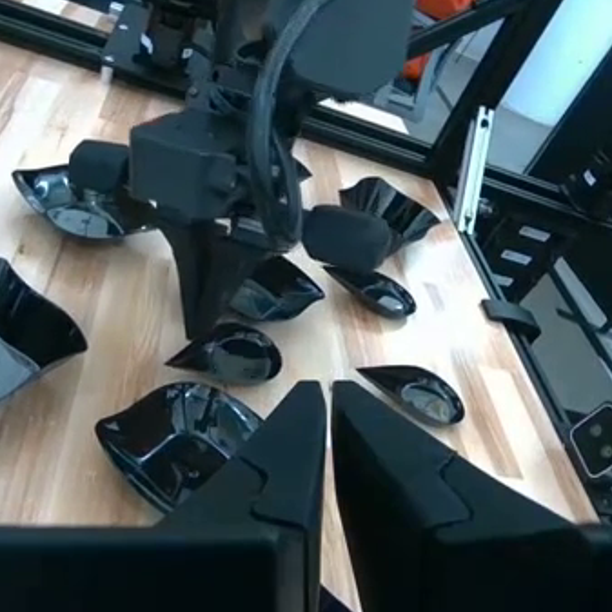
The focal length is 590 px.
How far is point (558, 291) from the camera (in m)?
2.602
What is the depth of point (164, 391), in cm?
32.3
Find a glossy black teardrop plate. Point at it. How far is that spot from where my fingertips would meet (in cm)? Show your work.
Where the fingertips would meet: at (330, 411), depth ≈ 11.0 cm
Glossy black teardrop plate: at (233, 355), depth ≈ 38.1 cm
Forward = object depth − fingertip depth = 38.1 − 11.0 = 27.1 cm
Right of the fingertips ≈ -3.8 cm
Down from the fingertips ≈ 1.1 cm
Straight-line distance = √(forward² + right² + down²) = √(27.1² + (-3.8)² + 1.1²) = 27.4 cm
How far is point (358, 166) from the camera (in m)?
0.706
